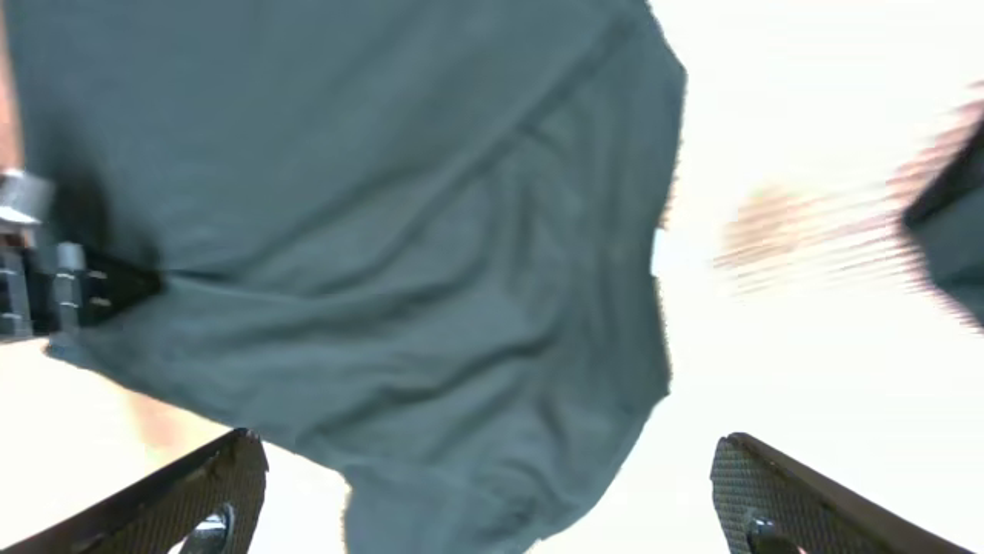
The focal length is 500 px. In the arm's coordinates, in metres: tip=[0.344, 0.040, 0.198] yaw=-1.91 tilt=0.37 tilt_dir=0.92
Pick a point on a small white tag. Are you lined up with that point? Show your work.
Small white tag: pixel (658, 253)
Spot straight below the gripper: (620, 229)
Gap right in the image ≈ 0.022 m
Gap up in the image ≈ -0.011 m
Image right, in the arm's axes = (cos(yaw), sin(yaw)) = (cos(-1.91), sin(-1.91)) = (-0.333, -0.943)
Image up, in the arm's axes = (-sin(yaw), cos(yaw)) = (0.943, -0.333)
Move = gap right × image right + gap up × image up = 0.022 × (-0.333, -0.943) + (-0.011) × (0.943, -0.333) = (-0.018, -0.017) m
Goal = tip + move = (0.344, 0.040) + (-0.018, -0.017) = (0.326, 0.023) m
Length of the move = √((-0.018)² + (-0.017)²) = 0.025 m
Lined up (within 0.02 m)? 0.025 ≥ 0.02, so no
